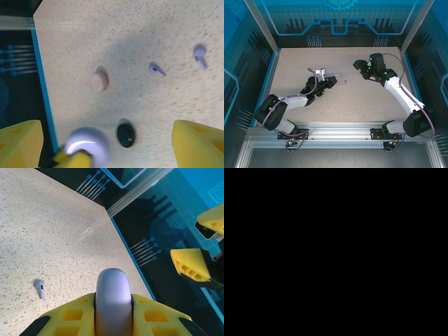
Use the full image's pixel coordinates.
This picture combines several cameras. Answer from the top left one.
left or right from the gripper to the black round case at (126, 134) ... right
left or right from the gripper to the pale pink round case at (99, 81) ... left
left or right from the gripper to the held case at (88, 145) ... left
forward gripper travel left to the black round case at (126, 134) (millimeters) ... 222
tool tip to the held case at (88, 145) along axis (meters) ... 0.072
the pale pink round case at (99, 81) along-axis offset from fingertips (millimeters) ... 321
